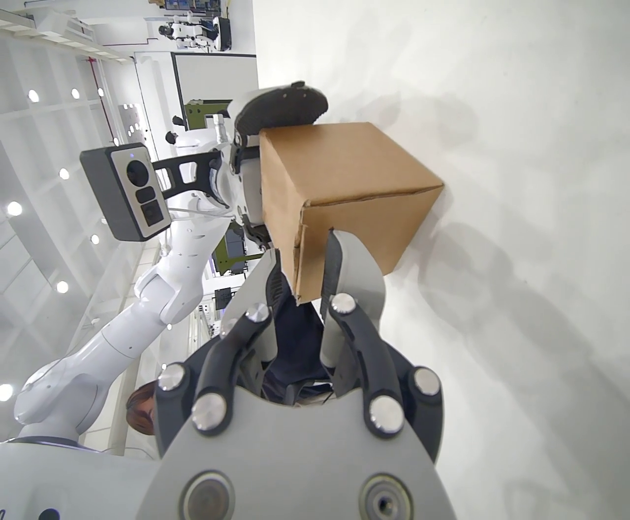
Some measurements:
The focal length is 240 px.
Of the pair point (167,26) and point (184,344), the one farther out is point (184,344).
Relative to the camera, point (524,28) sits at a depth of 0.07 m.
Straight-line distance, point (101,28) to point (378,166): 8.24 m.
In this image, the depth of point (378,166) is roughly 0.12 m.
